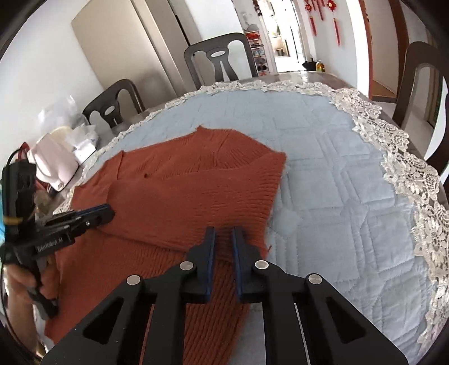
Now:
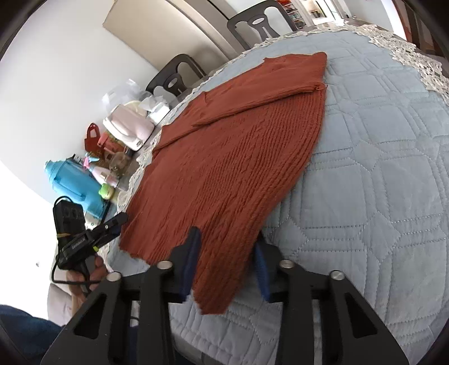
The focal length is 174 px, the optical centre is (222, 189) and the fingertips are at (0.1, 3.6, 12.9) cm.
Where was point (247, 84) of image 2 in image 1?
[161, 180]
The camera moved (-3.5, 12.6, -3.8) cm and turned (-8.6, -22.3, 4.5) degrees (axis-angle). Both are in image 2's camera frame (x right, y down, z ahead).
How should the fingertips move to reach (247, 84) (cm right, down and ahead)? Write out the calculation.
Same point in image 1: (161, 180)
Lens distortion: too large to triangulate
Estimated depth ~ 22.6 cm
Right of the camera ~ 3.8 cm
Down from the camera ~ -15.7 cm
Offset = (right, down, depth) - fingertips = (3.8, -15.7, 22.6) - (0.1, 3.6, 12.9) = (3.7, -19.3, 9.7) cm
Would closing now pinch that exact spot? no
